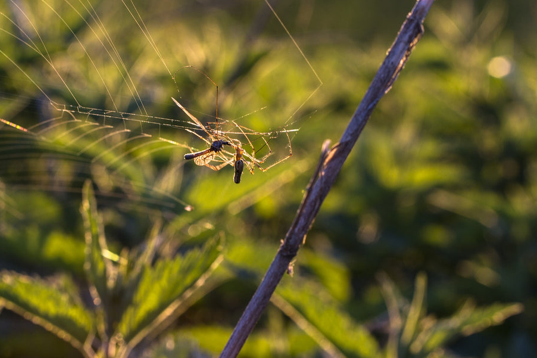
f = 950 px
Of the green leaf @ column 96, row 257 and point column 211, row 202, the lower depth value goes to the green leaf @ column 96, row 257.
Of the crane fly @ column 225, row 142 and point column 205, row 203, the lower depth value goes to the crane fly @ column 225, row 142.
Of point column 15, row 238 and the serrated leaf @ column 33, row 300, the lower depth value goes to the serrated leaf @ column 33, row 300.
